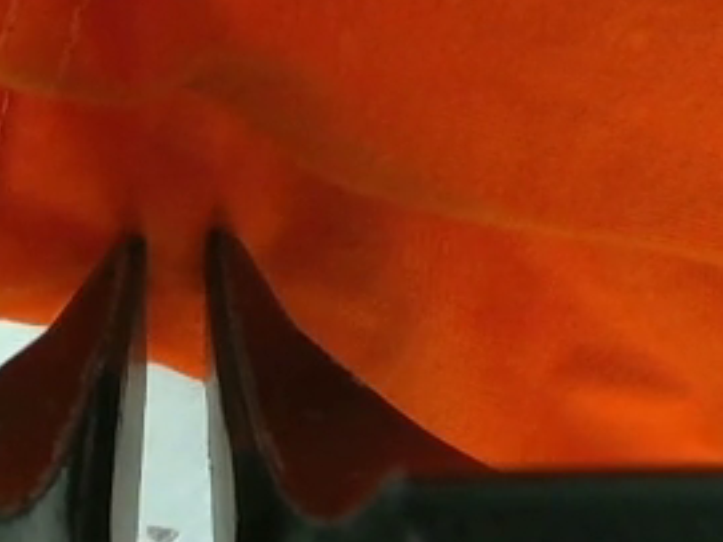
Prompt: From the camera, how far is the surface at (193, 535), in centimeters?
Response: Depth: 18.9 centimeters.

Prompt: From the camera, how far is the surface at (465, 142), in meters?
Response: Depth: 0.139 meters.

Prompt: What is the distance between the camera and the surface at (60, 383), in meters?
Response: Looks like 0.092 meters.

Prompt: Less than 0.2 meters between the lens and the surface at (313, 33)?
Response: yes

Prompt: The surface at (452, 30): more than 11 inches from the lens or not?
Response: no

